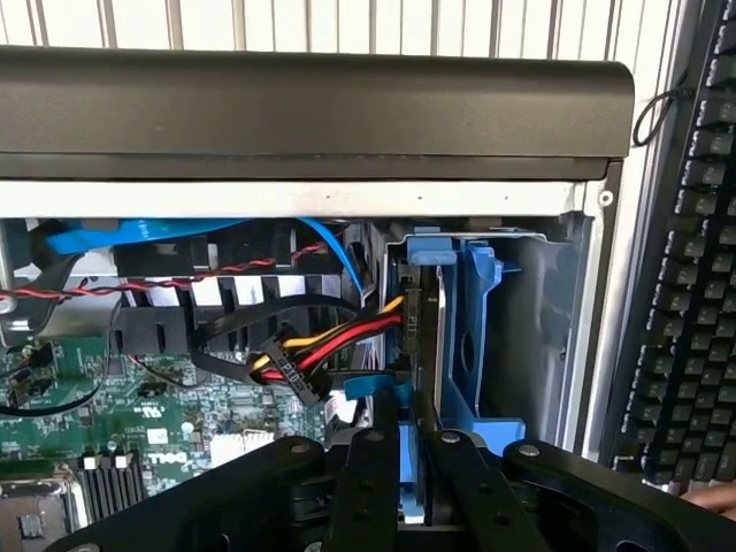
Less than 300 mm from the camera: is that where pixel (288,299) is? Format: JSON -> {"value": true}
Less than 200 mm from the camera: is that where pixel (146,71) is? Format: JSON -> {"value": true}
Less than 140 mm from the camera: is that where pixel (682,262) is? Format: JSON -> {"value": false}
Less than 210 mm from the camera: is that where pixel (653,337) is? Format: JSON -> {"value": false}
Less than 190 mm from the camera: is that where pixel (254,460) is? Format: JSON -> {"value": true}
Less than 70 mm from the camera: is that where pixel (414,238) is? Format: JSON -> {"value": false}
